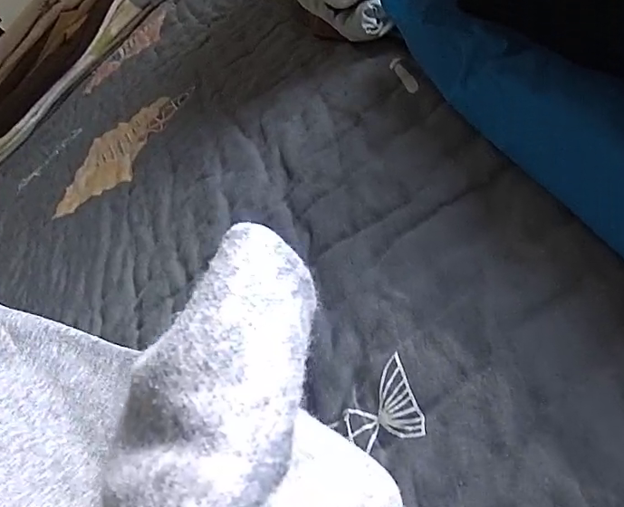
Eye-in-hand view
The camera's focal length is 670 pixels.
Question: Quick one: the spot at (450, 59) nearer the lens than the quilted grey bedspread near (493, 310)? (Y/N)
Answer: N

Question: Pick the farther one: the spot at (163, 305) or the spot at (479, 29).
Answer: the spot at (163, 305)

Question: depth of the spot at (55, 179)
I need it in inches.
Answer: 40.0 in

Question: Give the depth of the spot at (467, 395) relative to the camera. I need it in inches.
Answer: 11.4 in

